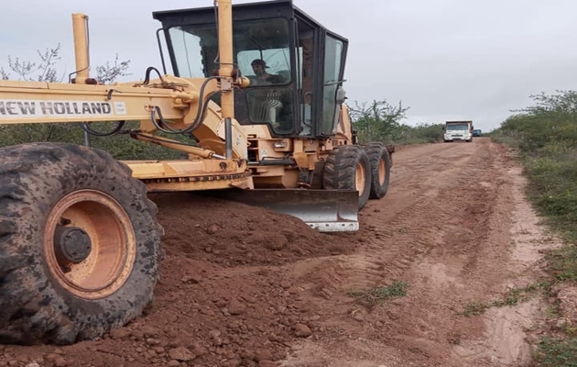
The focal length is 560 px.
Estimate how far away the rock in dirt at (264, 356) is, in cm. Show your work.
Edge pixels: (254, 355), (272, 355)
Physical size ≈ 10.0 cm
Size in the image = 272 - 254 = 18 px
Depth = focal length * physical size / size in the image = 560 * 10.0 / 18 = 311.1 cm
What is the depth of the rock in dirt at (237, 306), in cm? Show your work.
Edge pixels: (227, 307), (245, 307)
Physical size ≈ 12.1 cm
Size in the image = 245 - 227 = 18 px
Depth = focal length * physical size / size in the image = 560 * 12.1 / 18 = 376.4 cm
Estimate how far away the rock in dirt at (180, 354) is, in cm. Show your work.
Edge pixels: (168, 352), (195, 355)
Physical size ≈ 14.7 cm
Size in the image = sqrt((195 - 168)^2 + (355 - 352)^2) = 27 px
Depth = focal length * physical size / size in the image = 560 * 14.7 / 27 = 304.9 cm
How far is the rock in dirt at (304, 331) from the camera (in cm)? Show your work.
Edge pixels: (293, 331), (311, 331)
Physical size ≈ 11.3 cm
Size in the image = 311 - 293 = 18 px
Depth = focal length * physical size / size in the image = 560 * 11.3 / 18 = 351.6 cm
